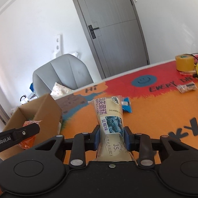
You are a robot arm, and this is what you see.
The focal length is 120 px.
From the lens, the box seen at <45, 109> is about 28.8 centimeters away.
The camera is separated from the cream blueberry cake packet seen at <108, 112> by 13.5 centimeters.
The point at <39, 137> lies at roughly 22.0 centimeters from the camera.
From the viewpoint of this photo, the point at <115, 118> is 13.0 centimeters away.
The scene depth at the point at <80, 47> is 174.2 centimeters.
